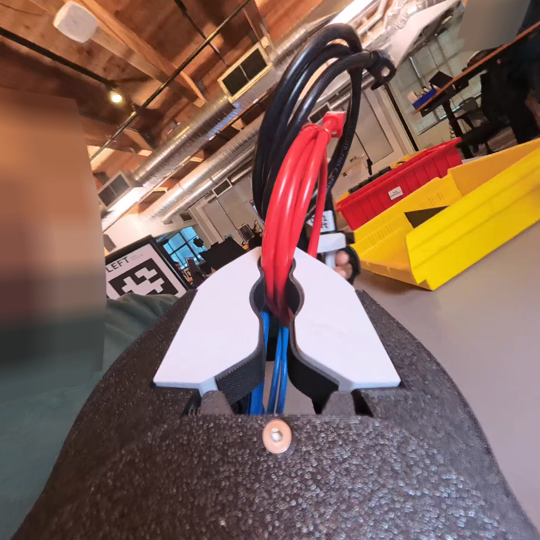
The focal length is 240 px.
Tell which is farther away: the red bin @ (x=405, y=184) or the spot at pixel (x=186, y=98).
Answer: spot at pixel (x=186, y=98)
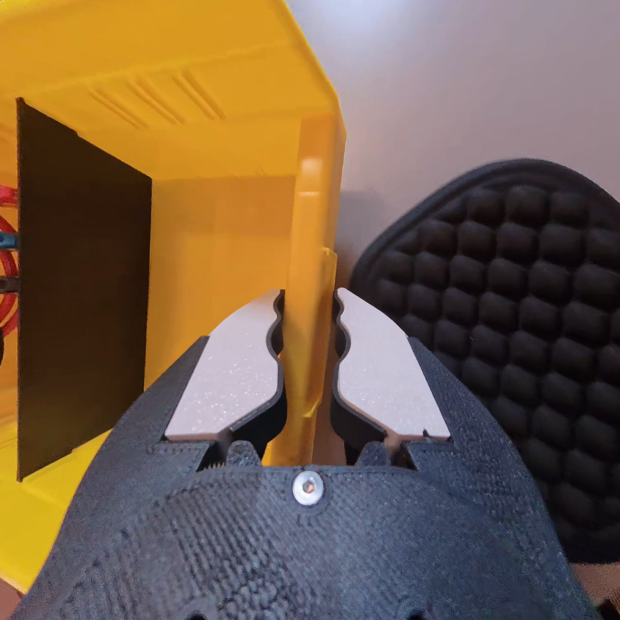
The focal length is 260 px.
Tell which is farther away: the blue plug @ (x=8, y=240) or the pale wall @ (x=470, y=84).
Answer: blue plug
